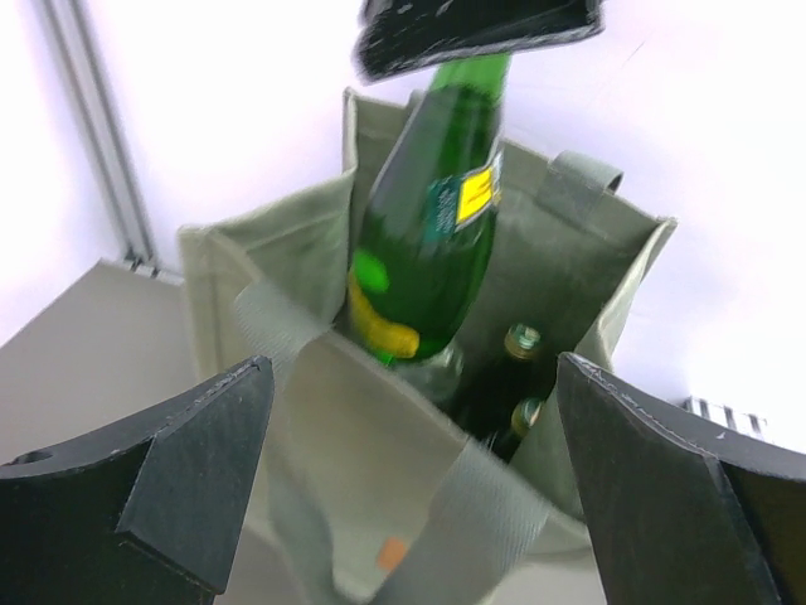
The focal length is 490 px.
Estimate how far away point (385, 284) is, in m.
0.235
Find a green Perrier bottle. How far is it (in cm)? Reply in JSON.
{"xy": [423, 248], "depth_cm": 21.6}
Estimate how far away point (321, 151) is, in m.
0.495
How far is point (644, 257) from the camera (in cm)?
27.0
